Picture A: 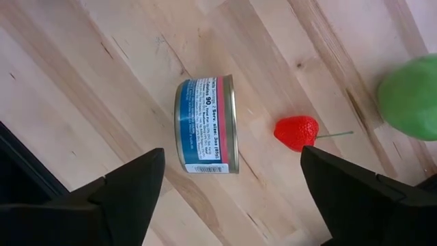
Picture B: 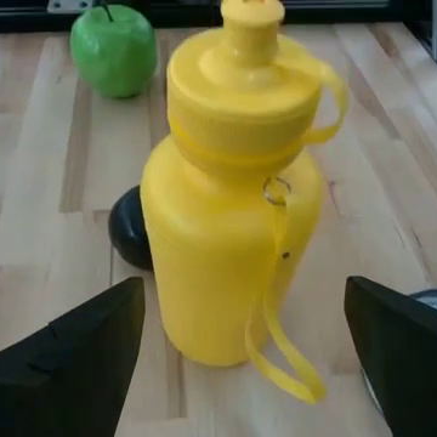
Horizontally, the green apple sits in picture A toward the right.
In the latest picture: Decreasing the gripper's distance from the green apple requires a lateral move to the left.
